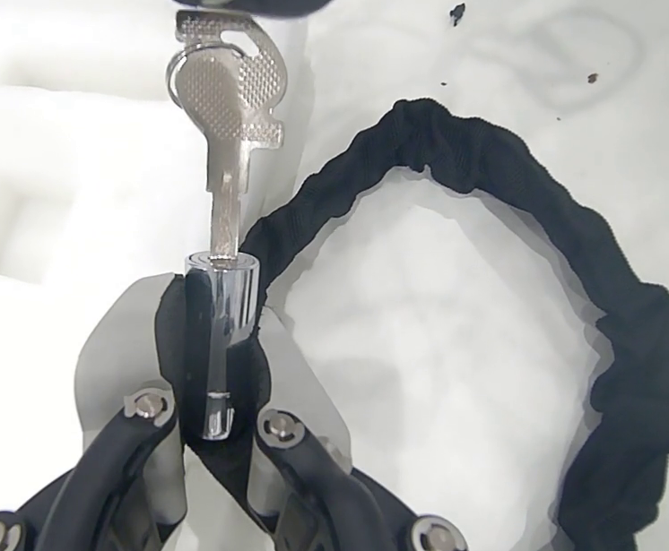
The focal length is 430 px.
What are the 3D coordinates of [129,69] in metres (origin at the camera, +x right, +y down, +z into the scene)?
(-0.098, -0.103, 0.201)

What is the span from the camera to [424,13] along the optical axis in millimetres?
255

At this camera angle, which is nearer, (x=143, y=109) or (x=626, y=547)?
(x=626, y=547)

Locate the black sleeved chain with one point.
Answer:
(638, 376)

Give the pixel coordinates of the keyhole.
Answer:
[221,257]

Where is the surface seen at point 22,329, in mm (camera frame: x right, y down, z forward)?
(-123, 20, 147)

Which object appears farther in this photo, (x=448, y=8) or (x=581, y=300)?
(x=448, y=8)

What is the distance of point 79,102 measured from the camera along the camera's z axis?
0.189 meters

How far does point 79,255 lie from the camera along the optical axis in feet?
0.528

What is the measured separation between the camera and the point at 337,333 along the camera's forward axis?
0.612 feet

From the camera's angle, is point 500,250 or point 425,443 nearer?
point 425,443

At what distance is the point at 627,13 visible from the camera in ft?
0.859

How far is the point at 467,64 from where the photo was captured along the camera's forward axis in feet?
0.799

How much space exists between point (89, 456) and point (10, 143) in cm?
18.4

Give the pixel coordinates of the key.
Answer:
[231,105]

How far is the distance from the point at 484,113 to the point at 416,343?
0.392 ft

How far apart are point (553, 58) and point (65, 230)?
0.817 feet

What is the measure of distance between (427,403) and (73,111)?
206 millimetres

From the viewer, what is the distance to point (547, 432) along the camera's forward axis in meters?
0.179

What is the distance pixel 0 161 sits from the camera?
176 mm
